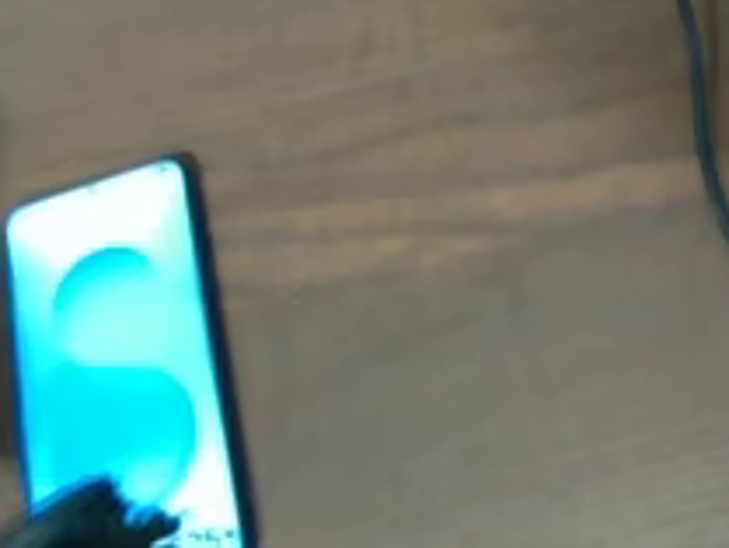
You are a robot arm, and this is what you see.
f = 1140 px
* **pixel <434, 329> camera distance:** 16.8 inches
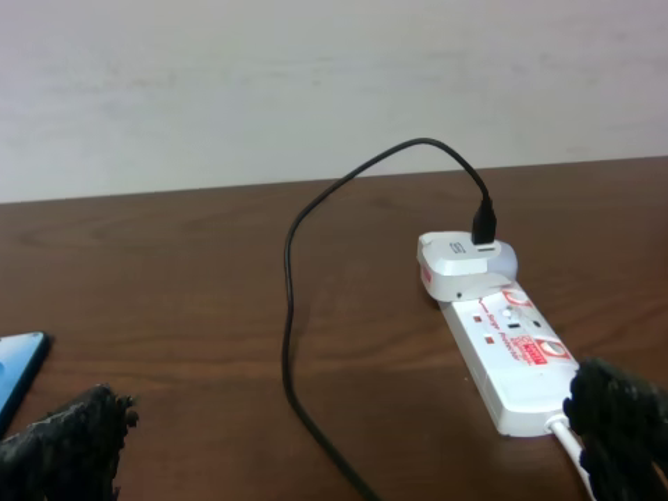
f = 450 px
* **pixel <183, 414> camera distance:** 11.7 inches
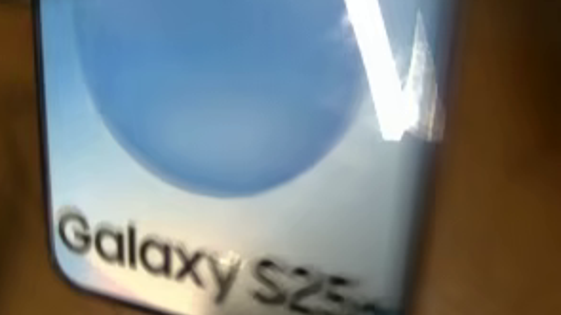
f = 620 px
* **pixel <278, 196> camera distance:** 4.0 inches
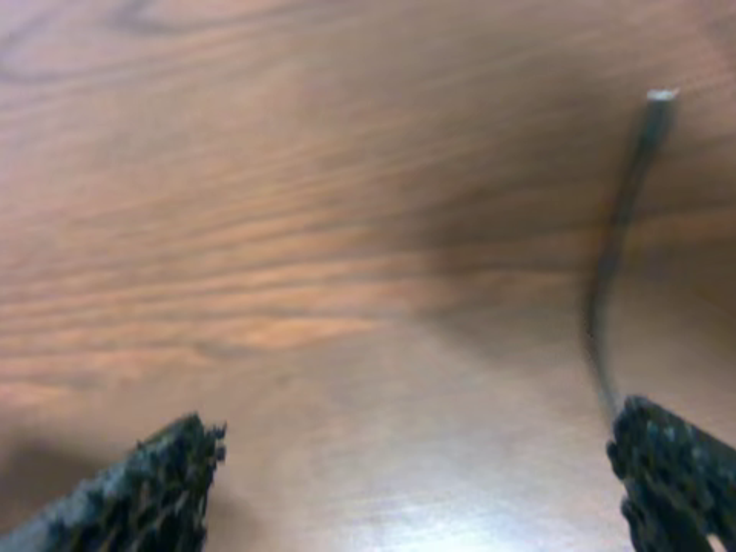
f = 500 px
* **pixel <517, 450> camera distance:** 8.7 inches
